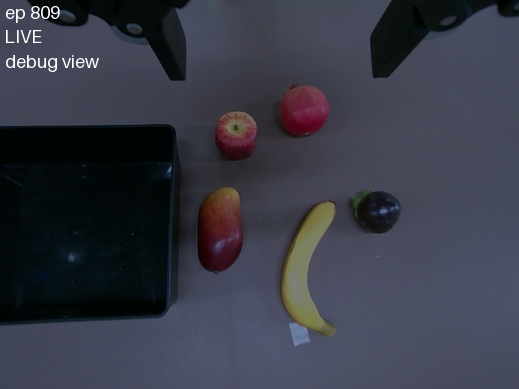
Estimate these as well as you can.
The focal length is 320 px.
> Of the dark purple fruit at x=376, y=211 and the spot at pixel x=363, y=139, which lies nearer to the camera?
dark purple fruit at x=376, y=211
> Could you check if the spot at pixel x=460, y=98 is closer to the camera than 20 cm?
no
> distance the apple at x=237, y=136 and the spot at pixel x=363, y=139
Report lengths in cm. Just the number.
22.6
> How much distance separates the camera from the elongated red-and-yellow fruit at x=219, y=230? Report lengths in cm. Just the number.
42.0
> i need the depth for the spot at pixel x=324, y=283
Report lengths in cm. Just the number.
46.0
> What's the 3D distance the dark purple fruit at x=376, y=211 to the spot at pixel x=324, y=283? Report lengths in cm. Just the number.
12.7
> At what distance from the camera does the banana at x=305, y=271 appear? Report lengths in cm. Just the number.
43.0
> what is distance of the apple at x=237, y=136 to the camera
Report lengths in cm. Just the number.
46.0
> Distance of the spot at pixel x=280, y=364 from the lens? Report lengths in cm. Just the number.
42.3
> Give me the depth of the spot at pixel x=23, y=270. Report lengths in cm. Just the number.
44.1
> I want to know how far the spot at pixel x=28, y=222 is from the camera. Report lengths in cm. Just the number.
46.2
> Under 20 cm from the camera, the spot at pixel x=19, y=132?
no
